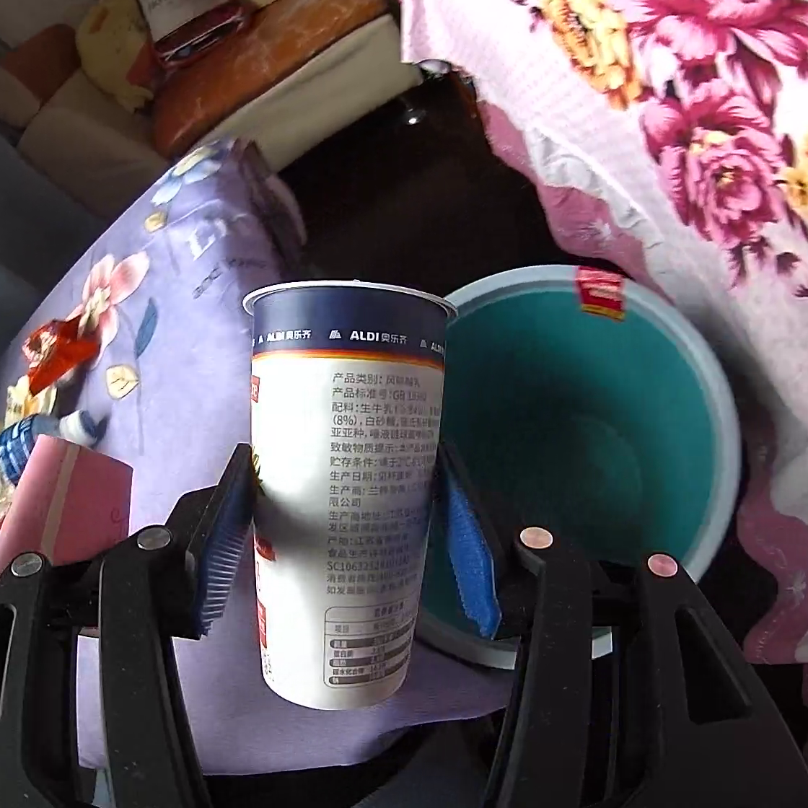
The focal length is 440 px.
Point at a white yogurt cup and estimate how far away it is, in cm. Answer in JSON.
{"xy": [345, 493], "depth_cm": 10.2}
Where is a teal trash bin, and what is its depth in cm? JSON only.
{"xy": [577, 426], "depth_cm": 38.6}
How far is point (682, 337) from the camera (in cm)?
19.5
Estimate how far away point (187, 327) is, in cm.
32.4
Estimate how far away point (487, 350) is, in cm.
31.1
